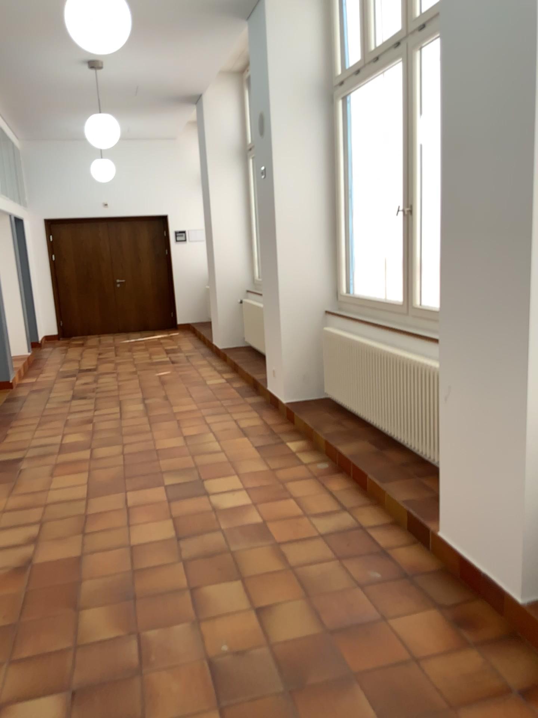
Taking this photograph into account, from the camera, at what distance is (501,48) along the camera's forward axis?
2125mm

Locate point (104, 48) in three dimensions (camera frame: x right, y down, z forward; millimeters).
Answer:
(-912, -1684, 3295)

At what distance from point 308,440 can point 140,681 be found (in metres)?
2.63

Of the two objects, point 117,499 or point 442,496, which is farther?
point 117,499

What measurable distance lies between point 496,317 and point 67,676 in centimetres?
211

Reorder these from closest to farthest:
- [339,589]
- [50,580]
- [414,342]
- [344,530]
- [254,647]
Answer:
[254,647] → [339,589] → [50,580] → [344,530] → [414,342]

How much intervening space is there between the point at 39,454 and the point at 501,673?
3562 millimetres

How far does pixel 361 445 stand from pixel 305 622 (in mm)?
1941

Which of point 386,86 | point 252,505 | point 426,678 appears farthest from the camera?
point 386,86

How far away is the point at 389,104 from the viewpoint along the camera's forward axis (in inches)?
165

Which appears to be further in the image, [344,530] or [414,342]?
[414,342]

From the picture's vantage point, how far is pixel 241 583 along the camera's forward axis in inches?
107

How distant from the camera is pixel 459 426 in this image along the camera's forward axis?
265cm

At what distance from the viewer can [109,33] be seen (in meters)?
3.20

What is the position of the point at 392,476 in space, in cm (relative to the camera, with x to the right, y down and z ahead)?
(76, 77, 364)

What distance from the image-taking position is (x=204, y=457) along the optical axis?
14.3ft

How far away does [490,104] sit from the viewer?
2.21 metres

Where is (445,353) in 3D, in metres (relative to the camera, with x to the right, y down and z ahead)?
(0.82, 0.01, 2.74)

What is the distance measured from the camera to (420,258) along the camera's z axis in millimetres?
4008

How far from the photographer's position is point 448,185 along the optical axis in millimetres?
2570

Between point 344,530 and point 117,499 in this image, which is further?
point 117,499

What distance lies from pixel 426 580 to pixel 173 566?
1.19 metres

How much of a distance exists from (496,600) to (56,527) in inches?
91.6
